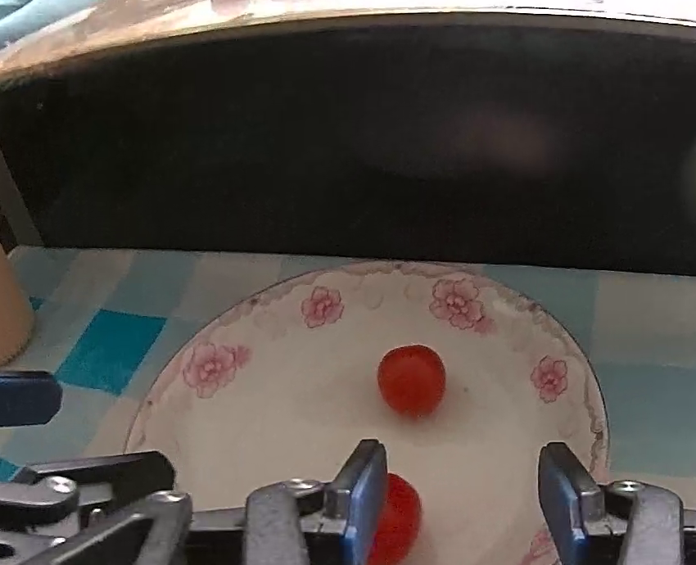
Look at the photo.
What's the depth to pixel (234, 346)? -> 27.0 cm
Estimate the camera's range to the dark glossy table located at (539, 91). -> 22.6 cm
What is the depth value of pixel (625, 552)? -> 6.9 cm
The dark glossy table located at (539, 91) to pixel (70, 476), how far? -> 21.2 cm
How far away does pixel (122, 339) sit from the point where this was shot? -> 32.9 cm
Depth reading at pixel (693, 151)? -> 21.9 cm
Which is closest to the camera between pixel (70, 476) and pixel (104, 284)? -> Pixel (70, 476)
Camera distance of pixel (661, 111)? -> 21.2 cm
